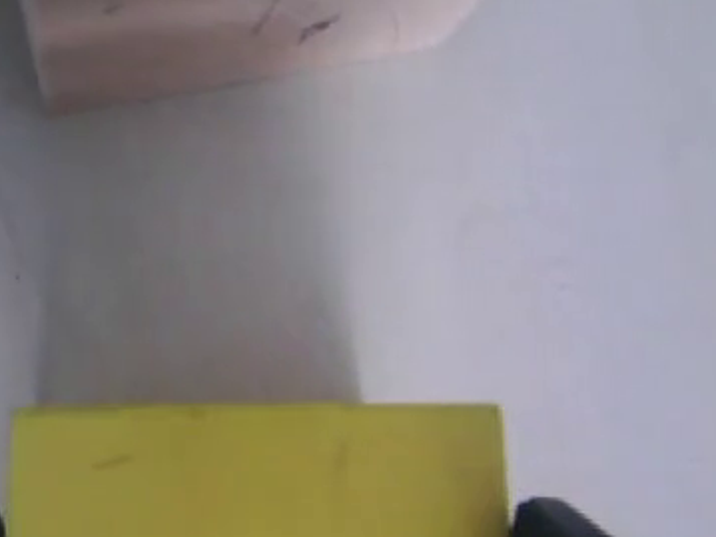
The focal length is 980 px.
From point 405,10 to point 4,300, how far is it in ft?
0.28

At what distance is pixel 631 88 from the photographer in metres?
0.21

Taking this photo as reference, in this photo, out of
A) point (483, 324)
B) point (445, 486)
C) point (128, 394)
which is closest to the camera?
point (445, 486)

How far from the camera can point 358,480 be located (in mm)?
119

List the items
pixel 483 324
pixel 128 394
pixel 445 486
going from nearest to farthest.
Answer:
pixel 445 486 < pixel 128 394 < pixel 483 324

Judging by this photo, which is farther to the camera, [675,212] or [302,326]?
[675,212]

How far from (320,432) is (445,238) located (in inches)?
3.21

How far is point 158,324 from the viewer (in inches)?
6.91

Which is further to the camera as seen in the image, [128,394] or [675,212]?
[675,212]

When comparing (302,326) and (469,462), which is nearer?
(469,462)

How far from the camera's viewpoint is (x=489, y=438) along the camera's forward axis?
4.90 inches

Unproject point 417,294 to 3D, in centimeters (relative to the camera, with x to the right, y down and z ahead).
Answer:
(1.1, 0.5, 19.0)

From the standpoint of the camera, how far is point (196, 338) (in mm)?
177

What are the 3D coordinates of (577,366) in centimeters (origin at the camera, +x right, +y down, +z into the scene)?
(4.2, 1.9, 19.5)

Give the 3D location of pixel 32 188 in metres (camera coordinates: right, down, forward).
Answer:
(-0.059, -0.015, 0.174)

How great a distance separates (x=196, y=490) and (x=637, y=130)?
0.13 metres

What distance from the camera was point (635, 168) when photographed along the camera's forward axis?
20.7cm

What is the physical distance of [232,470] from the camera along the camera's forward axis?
115mm

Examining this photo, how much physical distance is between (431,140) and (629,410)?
0.211 ft

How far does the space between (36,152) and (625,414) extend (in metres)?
0.12

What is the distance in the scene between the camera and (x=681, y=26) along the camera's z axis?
8.51 inches

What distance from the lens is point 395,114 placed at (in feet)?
0.64

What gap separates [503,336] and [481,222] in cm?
2.3
